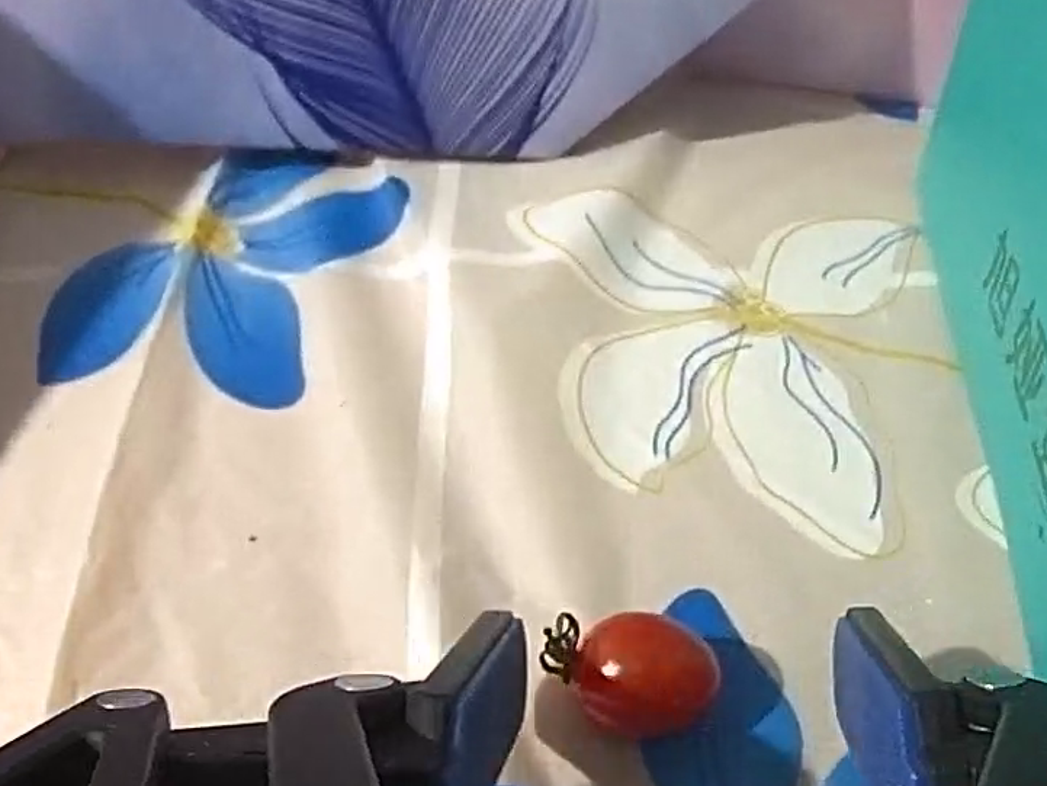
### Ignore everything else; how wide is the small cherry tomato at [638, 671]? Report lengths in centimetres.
2.6

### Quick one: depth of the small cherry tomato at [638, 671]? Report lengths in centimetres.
16.0

